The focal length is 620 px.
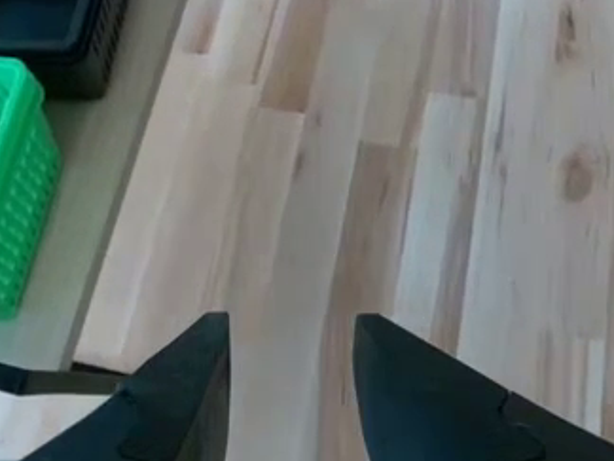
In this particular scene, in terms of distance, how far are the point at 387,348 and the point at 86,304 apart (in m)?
0.24

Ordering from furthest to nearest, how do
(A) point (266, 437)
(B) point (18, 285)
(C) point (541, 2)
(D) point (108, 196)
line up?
(C) point (541, 2) → (A) point (266, 437) → (D) point (108, 196) → (B) point (18, 285)

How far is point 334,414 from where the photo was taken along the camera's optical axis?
0.41 m

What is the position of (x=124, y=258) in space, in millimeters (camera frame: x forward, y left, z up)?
(451, 138, -21)

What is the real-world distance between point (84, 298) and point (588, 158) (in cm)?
36.2

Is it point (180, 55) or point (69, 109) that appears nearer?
point (69, 109)

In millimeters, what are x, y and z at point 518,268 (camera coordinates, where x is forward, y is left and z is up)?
(434, -143, -26)

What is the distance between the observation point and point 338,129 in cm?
47.8

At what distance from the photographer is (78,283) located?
0.946 ft

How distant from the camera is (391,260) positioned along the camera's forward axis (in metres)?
0.44

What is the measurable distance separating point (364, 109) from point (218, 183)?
127mm

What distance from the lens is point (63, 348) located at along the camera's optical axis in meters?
0.28

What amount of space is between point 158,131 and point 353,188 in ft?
0.53

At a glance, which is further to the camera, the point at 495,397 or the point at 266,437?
the point at 266,437

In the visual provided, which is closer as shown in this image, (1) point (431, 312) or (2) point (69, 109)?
(2) point (69, 109)

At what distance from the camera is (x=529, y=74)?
484 millimetres

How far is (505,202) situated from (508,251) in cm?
3.7

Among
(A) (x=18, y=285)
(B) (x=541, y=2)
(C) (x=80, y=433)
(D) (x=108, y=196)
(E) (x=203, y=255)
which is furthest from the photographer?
(B) (x=541, y=2)

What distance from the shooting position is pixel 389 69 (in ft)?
1.62

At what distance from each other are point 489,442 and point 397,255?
37.9cm

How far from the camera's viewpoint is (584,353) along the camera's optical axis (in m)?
0.41

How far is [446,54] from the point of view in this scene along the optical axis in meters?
0.49

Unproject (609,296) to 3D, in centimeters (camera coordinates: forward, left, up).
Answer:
(42.5, -19.8, -4.4)
